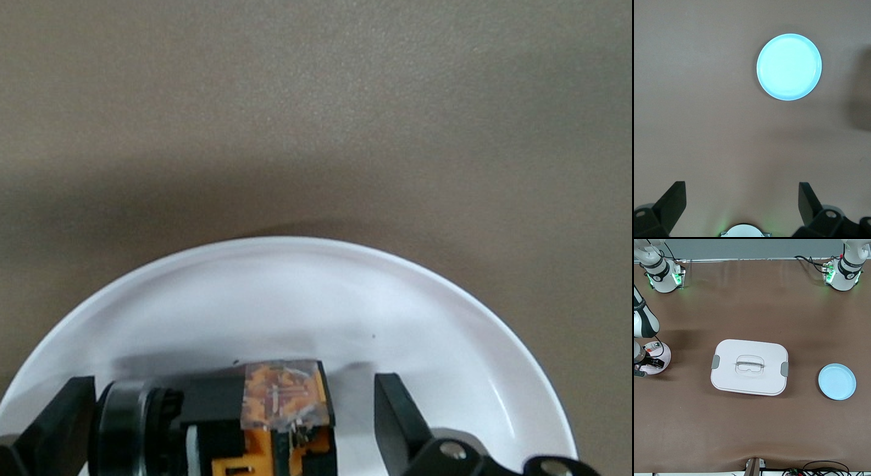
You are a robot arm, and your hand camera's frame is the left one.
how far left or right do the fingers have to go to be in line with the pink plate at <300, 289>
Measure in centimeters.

2.1 to the right

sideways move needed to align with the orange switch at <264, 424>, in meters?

0.010 to the right

